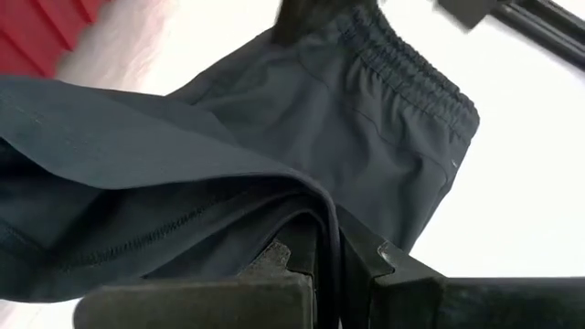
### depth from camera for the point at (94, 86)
That's 26.2 cm.

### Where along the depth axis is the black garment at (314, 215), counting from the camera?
About 9.4 cm.

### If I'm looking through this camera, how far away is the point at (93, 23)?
It's 27.3 cm away.

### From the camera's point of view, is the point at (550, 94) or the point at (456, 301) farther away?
My answer is the point at (550, 94).

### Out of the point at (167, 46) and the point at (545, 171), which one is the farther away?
I think the point at (545, 171).

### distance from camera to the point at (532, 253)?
It's about 34.1 cm away.

